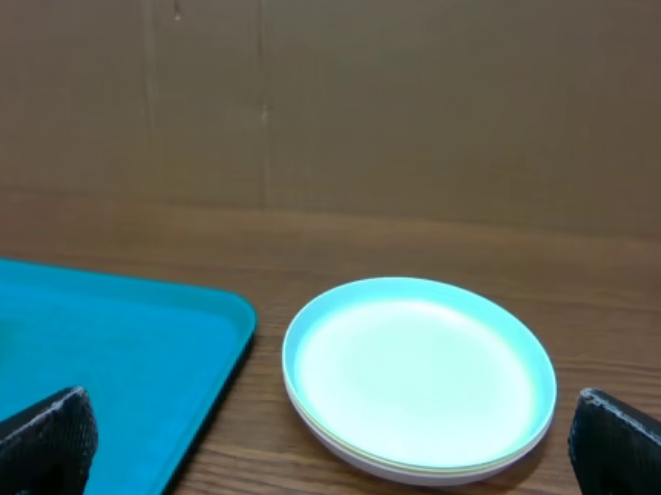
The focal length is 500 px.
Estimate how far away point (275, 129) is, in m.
0.610
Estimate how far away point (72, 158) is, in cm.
66.4
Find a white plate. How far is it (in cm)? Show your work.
Location: (417, 370)
Opposite edges: (283, 357), (553, 396)
Apparent size = sqrt((553 - 283)^2 + (396 - 357)^2) = 273 px
True size ≈ 17.9 cm
Depth = focal length * true size / apparent size = 500 * 17.9 / 273 = 32.8 cm
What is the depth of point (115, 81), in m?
0.613
